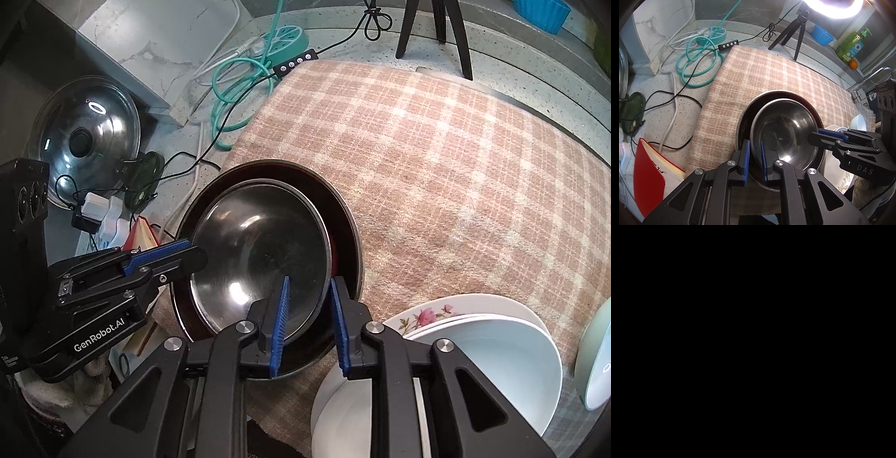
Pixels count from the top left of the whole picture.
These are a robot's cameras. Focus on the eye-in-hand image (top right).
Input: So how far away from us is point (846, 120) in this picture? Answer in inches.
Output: Around 11.2 in.
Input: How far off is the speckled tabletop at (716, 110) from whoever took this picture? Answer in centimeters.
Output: 19.0 cm or so.
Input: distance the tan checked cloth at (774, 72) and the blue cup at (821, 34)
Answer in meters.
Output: 0.338 m
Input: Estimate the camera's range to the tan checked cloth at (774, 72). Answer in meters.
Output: Close to 0.257 m.
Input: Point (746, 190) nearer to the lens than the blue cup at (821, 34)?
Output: yep
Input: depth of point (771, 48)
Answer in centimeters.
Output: The depth is 33.4 cm.
